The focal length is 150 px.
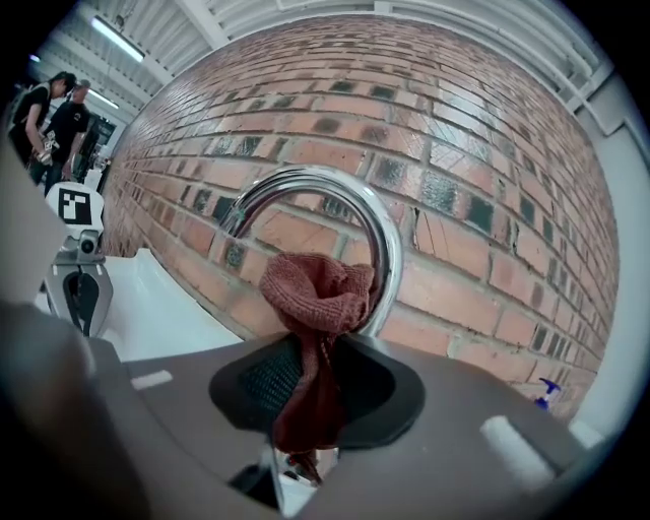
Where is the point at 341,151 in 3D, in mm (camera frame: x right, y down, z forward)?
(25, -149, 192)

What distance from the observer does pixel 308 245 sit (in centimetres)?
19.1

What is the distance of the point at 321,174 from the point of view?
97mm

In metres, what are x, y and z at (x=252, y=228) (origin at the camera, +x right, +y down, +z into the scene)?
(-0.104, -0.042, 0.208)

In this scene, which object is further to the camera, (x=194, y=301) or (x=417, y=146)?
(x=194, y=301)

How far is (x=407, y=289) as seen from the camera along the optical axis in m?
0.164

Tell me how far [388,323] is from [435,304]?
62mm

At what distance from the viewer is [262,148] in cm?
21.9

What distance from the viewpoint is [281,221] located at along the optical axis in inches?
7.88

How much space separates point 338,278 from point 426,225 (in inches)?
5.77

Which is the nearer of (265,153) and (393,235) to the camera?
(393,235)

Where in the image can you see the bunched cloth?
(319, 295)

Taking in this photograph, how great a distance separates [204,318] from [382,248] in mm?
284

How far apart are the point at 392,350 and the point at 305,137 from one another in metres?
0.281

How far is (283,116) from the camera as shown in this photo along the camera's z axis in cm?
21.8

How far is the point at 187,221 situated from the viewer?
24.2 cm

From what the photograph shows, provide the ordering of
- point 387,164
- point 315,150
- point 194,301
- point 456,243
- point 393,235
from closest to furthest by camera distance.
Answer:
point 393,235, point 456,243, point 387,164, point 315,150, point 194,301

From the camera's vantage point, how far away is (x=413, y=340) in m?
0.157
